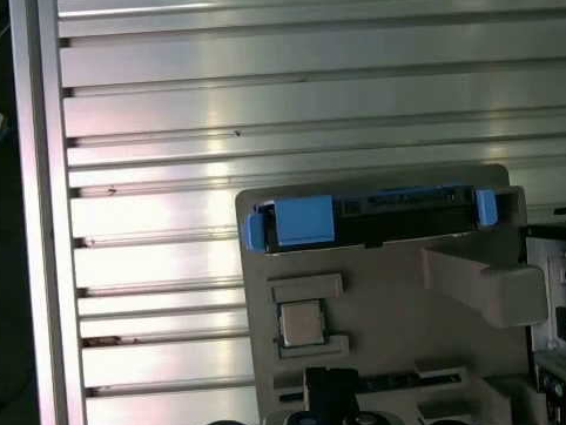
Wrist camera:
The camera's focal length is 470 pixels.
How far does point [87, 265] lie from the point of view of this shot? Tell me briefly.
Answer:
Roughly 0.374 metres from the viewpoint.
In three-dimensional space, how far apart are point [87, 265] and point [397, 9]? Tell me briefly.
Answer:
0.321 metres
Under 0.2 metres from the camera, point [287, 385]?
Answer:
no
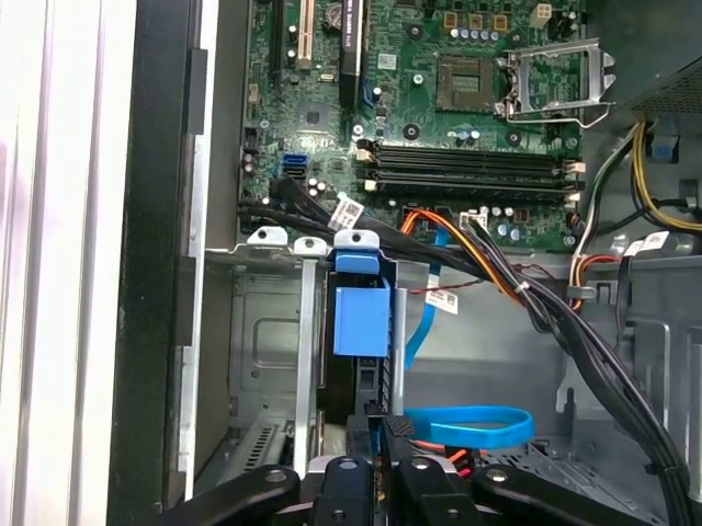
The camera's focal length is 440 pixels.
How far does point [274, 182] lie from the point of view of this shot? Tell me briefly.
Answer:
Roughly 0.271 metres from the viewpoint.
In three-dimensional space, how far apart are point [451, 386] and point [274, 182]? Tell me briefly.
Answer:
0.196 metres
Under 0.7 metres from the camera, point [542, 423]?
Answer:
yes
